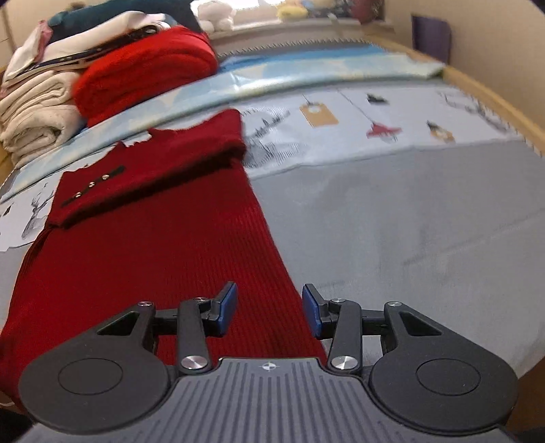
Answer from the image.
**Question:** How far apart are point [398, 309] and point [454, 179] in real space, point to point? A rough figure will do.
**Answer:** Close to 355 millimetres.

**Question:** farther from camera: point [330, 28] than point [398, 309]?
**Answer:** Yes.

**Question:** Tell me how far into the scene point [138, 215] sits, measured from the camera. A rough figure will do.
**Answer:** It's roughly 355 millimetres from the lens.

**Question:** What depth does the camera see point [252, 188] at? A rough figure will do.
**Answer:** 350 millimetres from the camera.

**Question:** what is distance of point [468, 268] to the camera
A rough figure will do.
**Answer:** 226 millimetres or so.

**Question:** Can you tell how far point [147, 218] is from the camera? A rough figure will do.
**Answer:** Depth: 347 millimetres.

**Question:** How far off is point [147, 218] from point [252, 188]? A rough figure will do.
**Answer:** About 161 millimetres apart.

